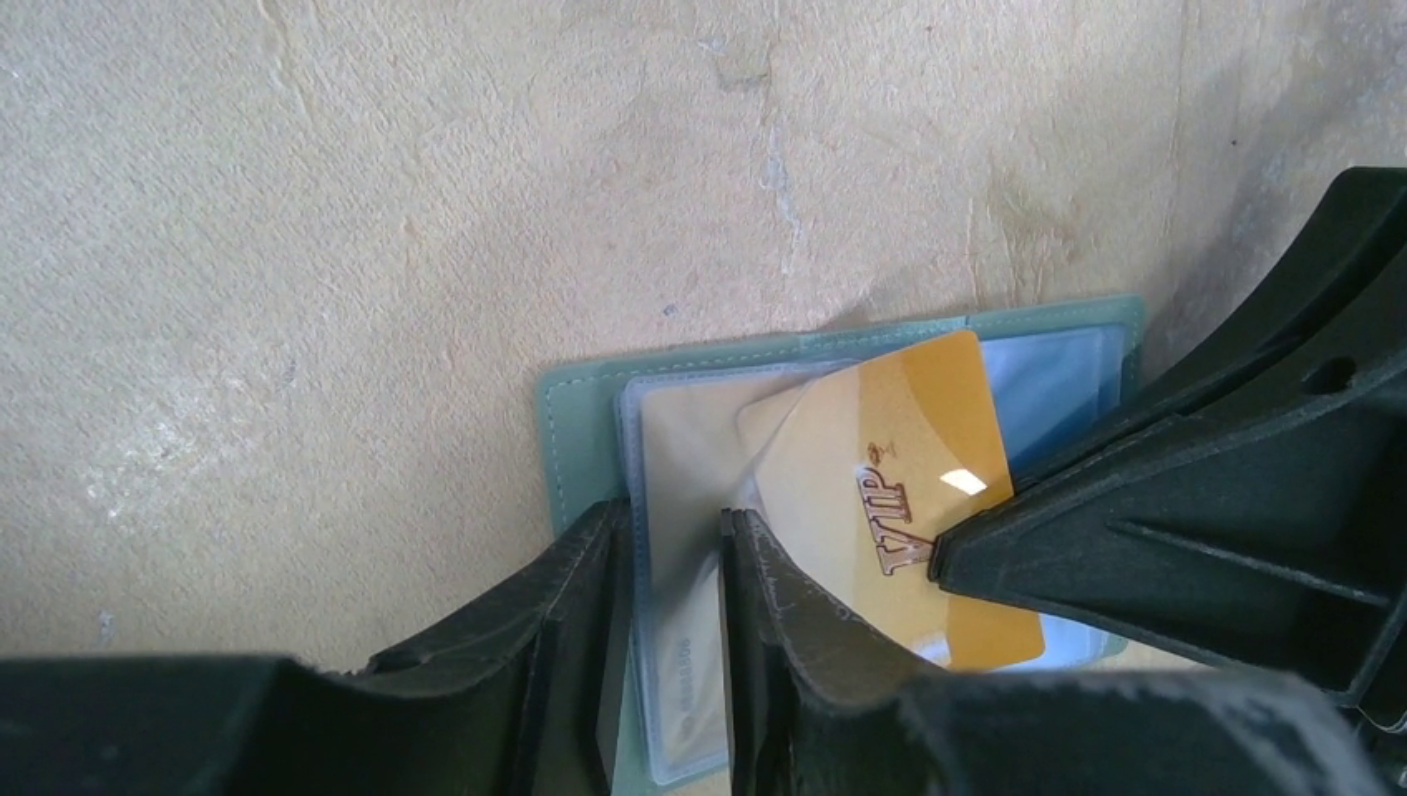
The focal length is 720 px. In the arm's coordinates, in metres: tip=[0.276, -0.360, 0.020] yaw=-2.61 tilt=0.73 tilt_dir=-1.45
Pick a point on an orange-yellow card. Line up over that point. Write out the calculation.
Orange-yellow card: pixel (876, 440)
Spot straight below the gripper: (670, 511)
Gap right in the image ≈ 0.045 m
Gap up in the image ≈ 0.014 m
Image right, in the arm's axes = (cos(yaw), sin(yaw)) = (cos(-2.61), sin(-2.61)) = (-0.862, -0.507)
Image up, in the arm's axes = (-sin(yaw), cos(yaw)) = (0.507, -0.862)
Move = gap right × image right + gap up × image up = 0.045 × (-0.862, -0.507) + 0.014 × (0.507, -0.862) = (-0.032, -0.035) m
Goal = tip + move = (0.276, -0.360) + (-0.032, -0.035) = (0.244, -0.395) m
Distance to move = √((-0.032)² + (-0.035)²) = 0.047 m
Lined up before moving (within 0.02 m)? 0.047 ≥ 0.02, so no
